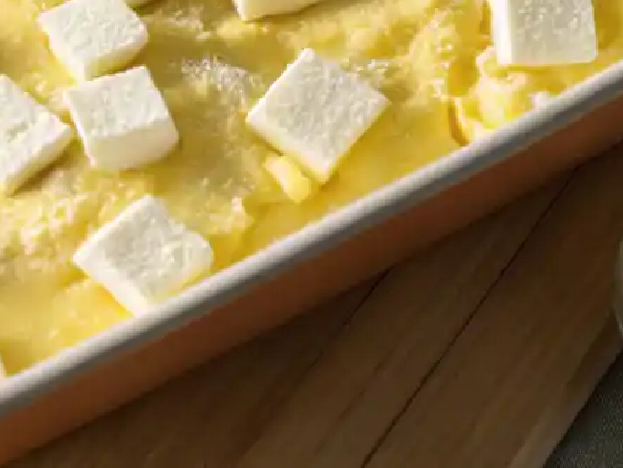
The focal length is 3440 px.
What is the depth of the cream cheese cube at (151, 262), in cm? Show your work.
Edges: (108, 294), (182, 221)
Real span ≈ 2.3 cm
Span in pixels = √((182 − 108)² + (294 − 221)²) = 104 px
Depth = focal length × real span / span in pixels = 3440 × 2.3 / 104 = 76.1 cm
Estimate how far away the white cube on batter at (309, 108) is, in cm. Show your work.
Edges: (350, 71), (281, 154)
Real span ≈ 2.5 cm
Span in pixels = √((350 − 281)² + (154 − 71)²) = 108 px
Depth = focal length × real span / span in pixels = 3440 × 2.5 / 108 = 79.6 cm
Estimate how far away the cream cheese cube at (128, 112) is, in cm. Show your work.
Edges: (103, 76), (140, 168)
Real span ≈ 2.2 cm
Span in pixels = √((140 − 103)² + (168 − 76)²) = 99 px
Depth = focal length × real span / span in pixels = 3440 × 2.2 / 99 = 76.4 cm
